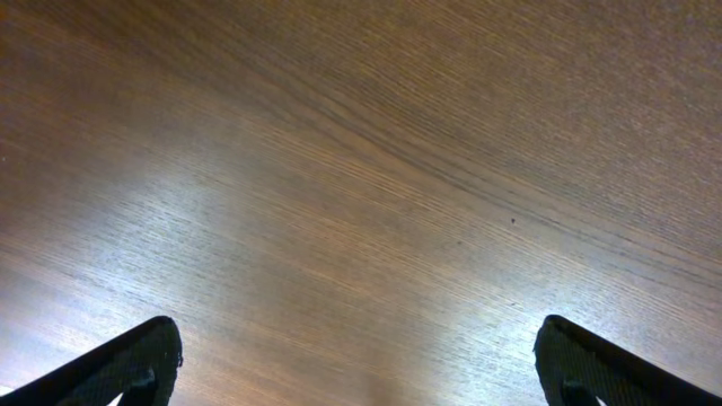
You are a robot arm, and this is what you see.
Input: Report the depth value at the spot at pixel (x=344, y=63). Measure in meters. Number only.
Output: 0.220
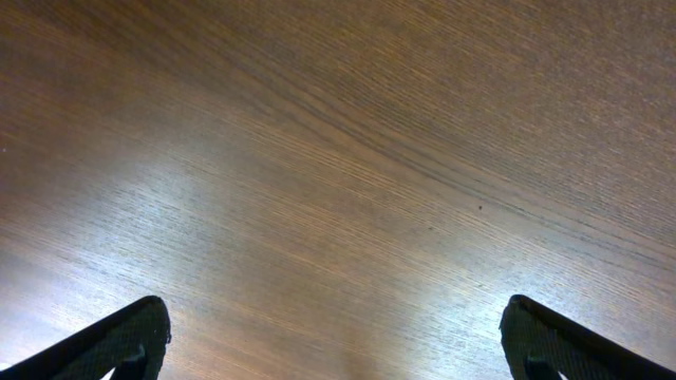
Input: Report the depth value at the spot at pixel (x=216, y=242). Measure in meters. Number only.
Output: 0.282
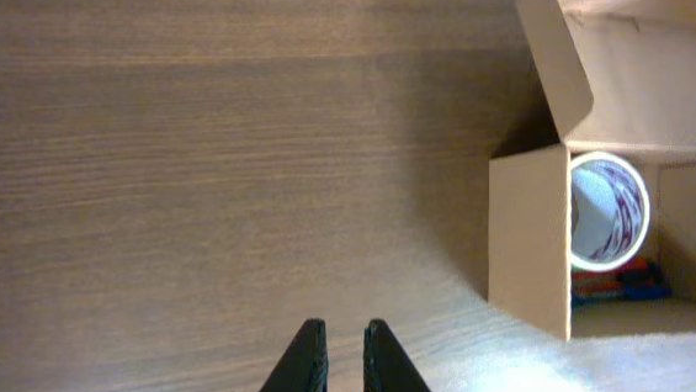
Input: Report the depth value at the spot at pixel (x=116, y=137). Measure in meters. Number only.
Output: 0.317
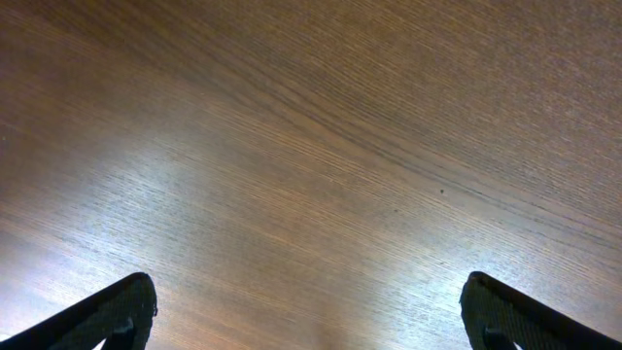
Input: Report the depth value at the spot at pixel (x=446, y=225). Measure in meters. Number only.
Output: 0.259
